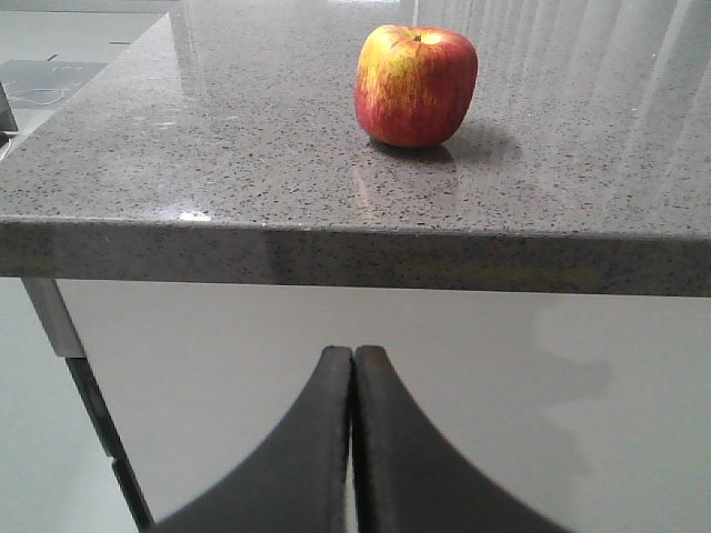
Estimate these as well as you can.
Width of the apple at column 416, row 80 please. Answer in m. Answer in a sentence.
The apple at column 416, row 80 measures 0.068 metres across.
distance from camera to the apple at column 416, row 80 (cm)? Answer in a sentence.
The depth of the apple at column 416, row 80 is 29.9 centimetres.
